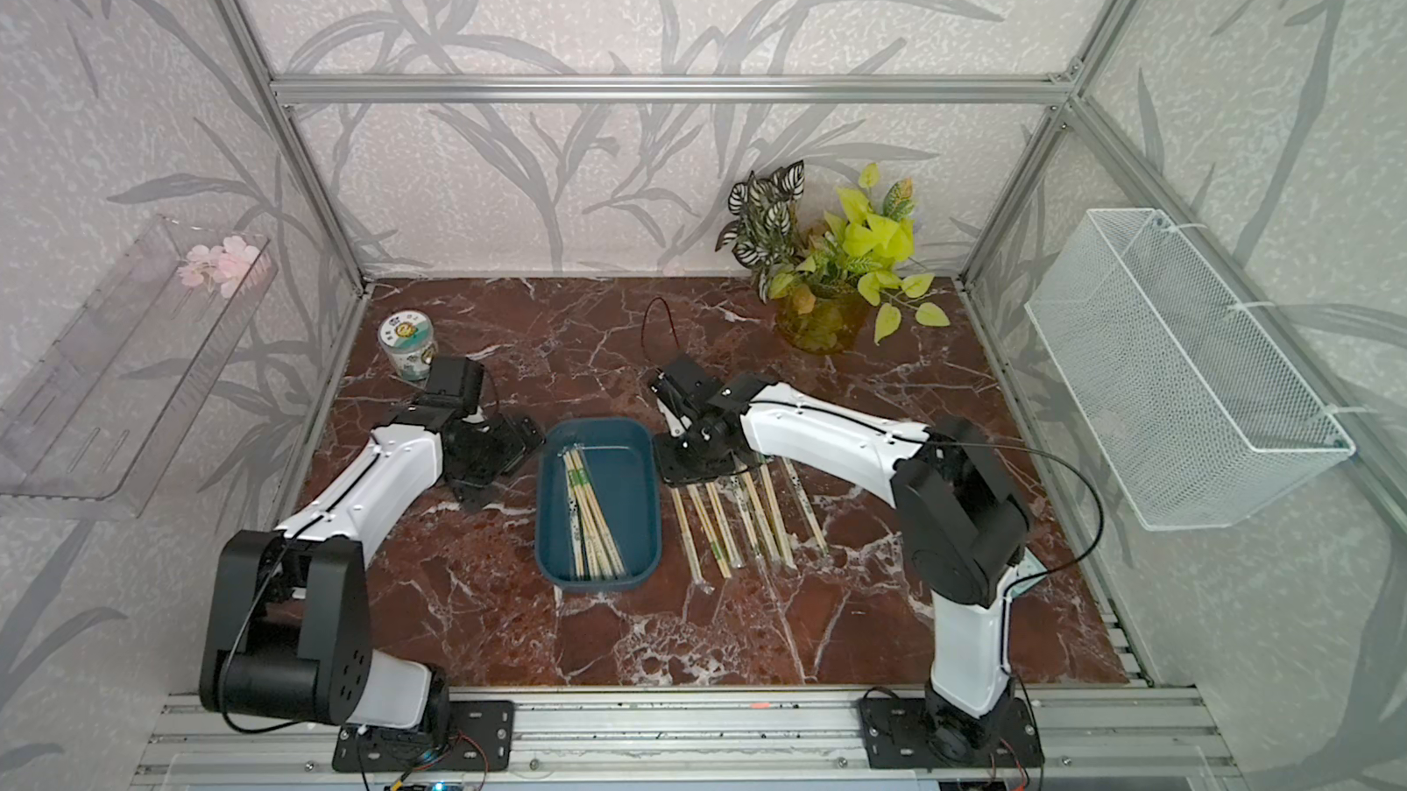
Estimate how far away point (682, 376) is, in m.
0.75
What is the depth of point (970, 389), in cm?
106.9
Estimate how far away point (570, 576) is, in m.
0.86
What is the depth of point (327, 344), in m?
1.18
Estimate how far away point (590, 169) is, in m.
1.10
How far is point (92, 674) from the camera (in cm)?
67.8
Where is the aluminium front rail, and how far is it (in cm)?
(1124, 736), 76.8 cm
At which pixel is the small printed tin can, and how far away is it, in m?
(406, 336), 1.032 m
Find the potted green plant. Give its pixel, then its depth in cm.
(818, 278), 98.0 cm
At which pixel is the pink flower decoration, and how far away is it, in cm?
(233, 264), 77.2 cm
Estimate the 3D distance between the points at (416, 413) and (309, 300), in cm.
59.5
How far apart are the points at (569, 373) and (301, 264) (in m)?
0.49
